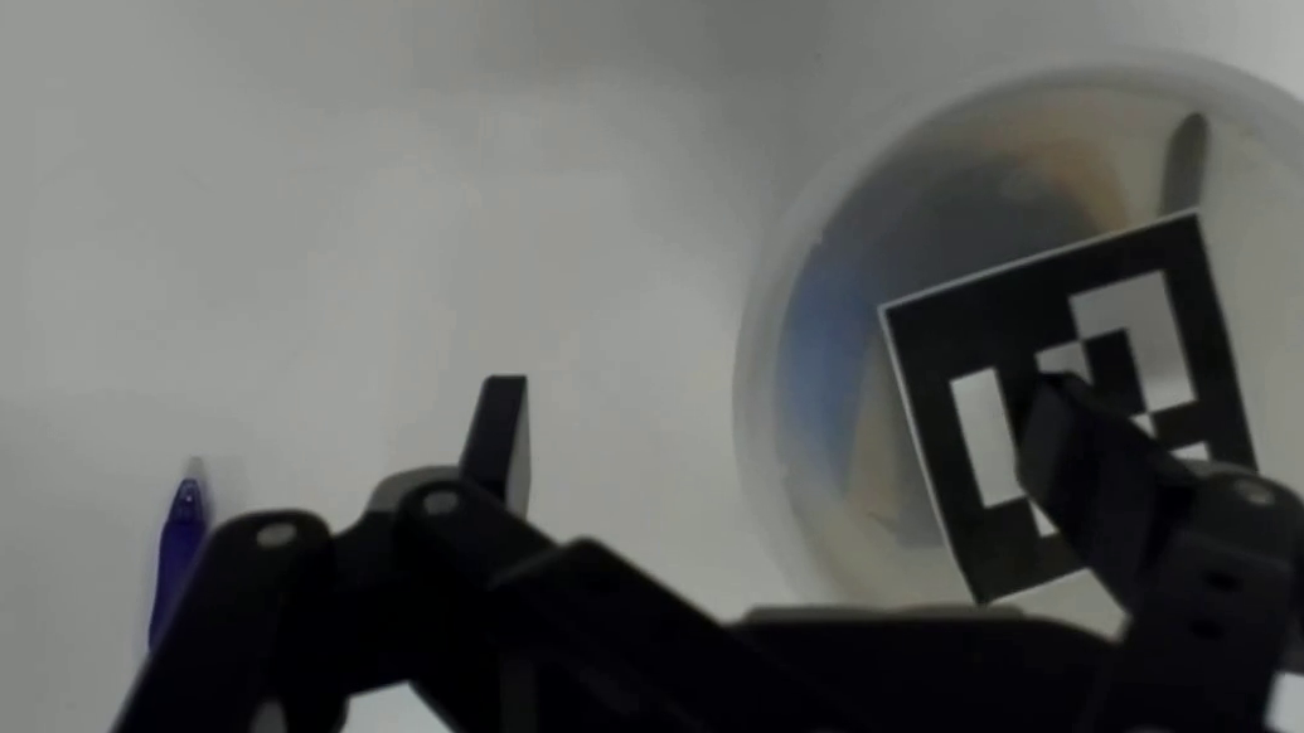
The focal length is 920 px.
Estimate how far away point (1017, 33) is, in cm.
22.9
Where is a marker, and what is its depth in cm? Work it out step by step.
Pixel: (188, 510)
Endpoints: (148, 637), (203, 472)
Apparent size = sqrt((203 - 148)**2 + (637 - 472)**2) = 174 px
Real size ~ 4.5 cm
Depth = focal length * real size / apparent size = 920 * 4.5 / 174 = 23.8 cm
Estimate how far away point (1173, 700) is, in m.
0.07
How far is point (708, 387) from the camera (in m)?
0.24
